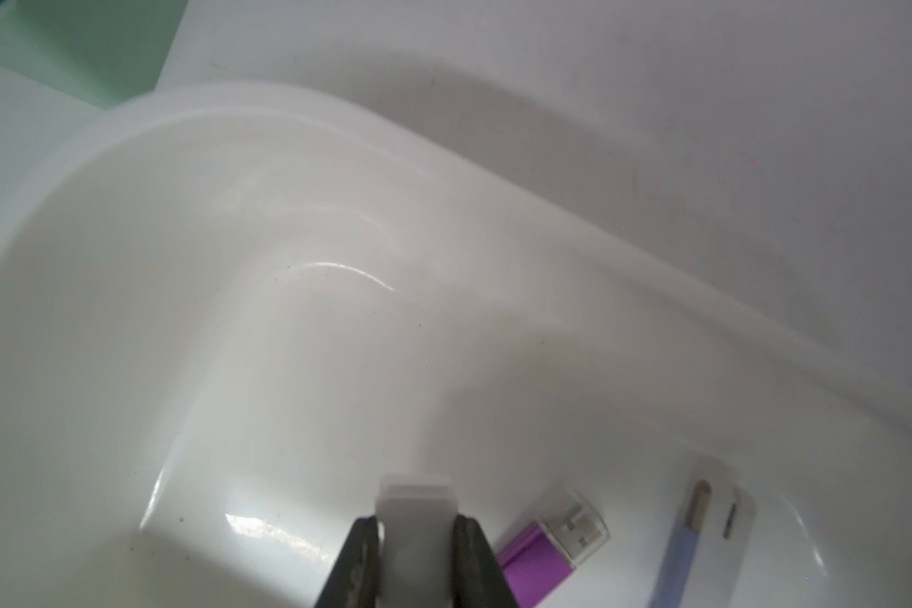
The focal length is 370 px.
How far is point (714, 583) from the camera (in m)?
0.125
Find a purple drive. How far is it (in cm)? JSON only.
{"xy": [532, 559], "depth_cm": 11.8}
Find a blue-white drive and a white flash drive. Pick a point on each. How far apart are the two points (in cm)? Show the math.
Blue-white drive: pixel (699, 571), depth ≈ 12.5 cm
White flash drive: pixel (413, 496), depth ≈ 8.8 cm
Gap in the image plane ≈ 10.6 cm
Depth gap = 12.5 - 8.8 = 3.7 cm
Straight-line distance = √(gap in the image plane² + depth gap²) = √(10.6² + 3.7²) = 11.2 cm
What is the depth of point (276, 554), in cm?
12.1
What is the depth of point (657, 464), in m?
0.125
